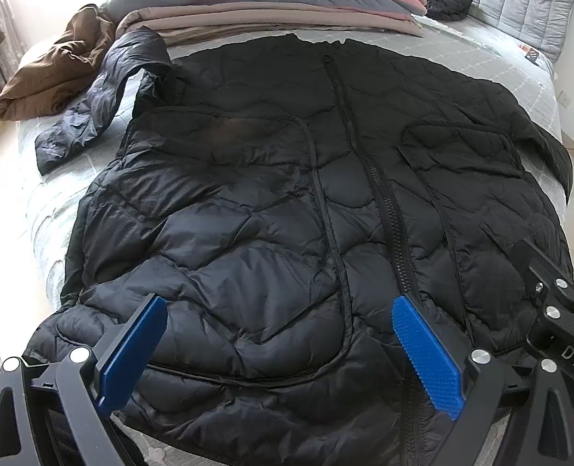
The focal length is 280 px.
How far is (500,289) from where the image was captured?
19.0 cm

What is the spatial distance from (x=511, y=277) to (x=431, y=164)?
152 mm

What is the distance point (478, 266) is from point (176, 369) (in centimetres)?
23.6

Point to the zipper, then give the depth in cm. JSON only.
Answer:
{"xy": [385, 211], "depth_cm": 23.0}

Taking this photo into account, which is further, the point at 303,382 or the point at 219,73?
the point at 219,73

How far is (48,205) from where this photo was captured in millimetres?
248

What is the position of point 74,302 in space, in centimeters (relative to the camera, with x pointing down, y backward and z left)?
(6.1, -18.1, 17.6)

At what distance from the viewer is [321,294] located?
0.563 feet

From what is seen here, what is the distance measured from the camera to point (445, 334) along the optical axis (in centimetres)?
8.4

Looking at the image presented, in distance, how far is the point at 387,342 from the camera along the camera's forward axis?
0.161 m

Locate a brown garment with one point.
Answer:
(55,64)

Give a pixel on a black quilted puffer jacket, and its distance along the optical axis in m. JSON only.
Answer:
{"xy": [280, 193], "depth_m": 0.252}

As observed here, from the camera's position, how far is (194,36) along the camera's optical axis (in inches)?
19.80

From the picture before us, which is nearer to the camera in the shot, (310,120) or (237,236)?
(237,236)

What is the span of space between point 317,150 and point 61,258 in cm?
29.4

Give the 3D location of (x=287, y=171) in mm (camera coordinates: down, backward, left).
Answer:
(-61, -278, 0)

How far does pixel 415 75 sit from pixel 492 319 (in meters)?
0.442

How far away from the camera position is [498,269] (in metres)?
0.197

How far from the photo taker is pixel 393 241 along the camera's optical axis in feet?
0.709

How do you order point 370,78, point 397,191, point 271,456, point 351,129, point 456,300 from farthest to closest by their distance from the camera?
1. point 370,78
2. point 351,129
3. point 397,191
4. point 456,300
5. point 271,456
